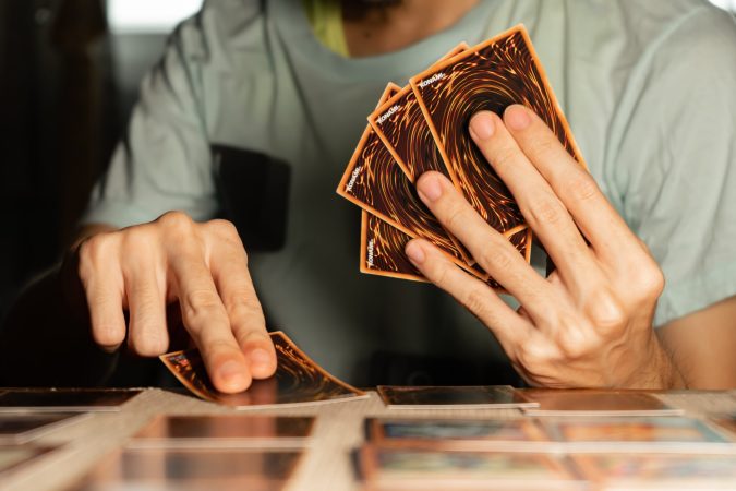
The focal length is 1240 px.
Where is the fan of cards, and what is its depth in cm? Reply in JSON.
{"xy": [444, 150], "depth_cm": 59.7}
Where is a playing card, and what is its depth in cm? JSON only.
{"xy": [486, 92], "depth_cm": 59.8}
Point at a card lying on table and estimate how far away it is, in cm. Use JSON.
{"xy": [268, 390], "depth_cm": 51.7}
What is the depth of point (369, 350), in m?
0.784
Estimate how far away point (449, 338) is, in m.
0.774
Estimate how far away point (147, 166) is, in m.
0.847
